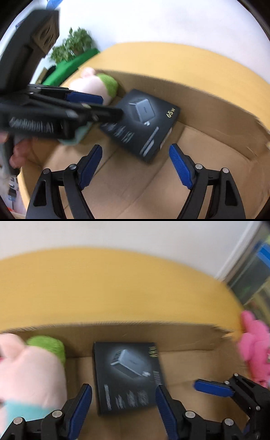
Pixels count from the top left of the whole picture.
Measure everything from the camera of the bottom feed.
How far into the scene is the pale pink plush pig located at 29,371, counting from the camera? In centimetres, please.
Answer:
It's about 10.6 centimetres away.
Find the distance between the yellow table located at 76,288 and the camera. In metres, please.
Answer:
Its depth is about 0.336 metres.
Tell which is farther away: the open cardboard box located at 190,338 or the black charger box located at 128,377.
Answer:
The open cardboard box.
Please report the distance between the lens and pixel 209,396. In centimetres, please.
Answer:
Pixel 209,396 sits about 25.2 centimetres away.
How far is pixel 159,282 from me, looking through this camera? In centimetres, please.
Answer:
Roughly 46.0 centimetres from the viewpoint.
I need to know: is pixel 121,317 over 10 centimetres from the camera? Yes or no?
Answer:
Yes
